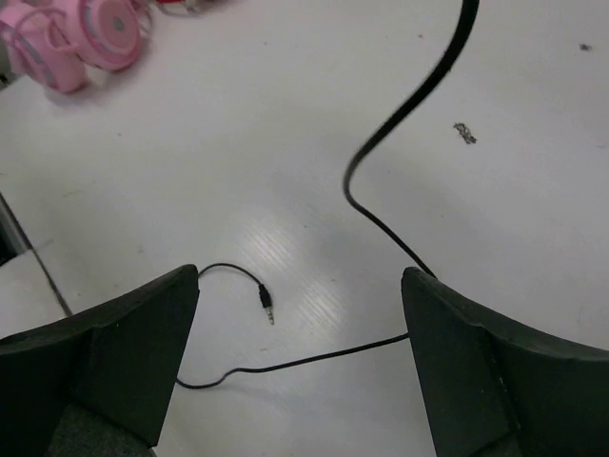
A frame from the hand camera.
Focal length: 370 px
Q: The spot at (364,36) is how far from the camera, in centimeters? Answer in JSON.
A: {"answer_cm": 45.2}
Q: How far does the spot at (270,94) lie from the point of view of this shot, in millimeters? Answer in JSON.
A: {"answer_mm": 434}
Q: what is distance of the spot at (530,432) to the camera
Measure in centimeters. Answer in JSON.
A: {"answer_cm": 6.4}
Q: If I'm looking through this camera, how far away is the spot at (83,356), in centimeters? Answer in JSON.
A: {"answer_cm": 7.6}
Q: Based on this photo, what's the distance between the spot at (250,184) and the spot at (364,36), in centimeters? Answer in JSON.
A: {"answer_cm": 23.8}
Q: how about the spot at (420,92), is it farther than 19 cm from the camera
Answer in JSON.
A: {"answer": true}
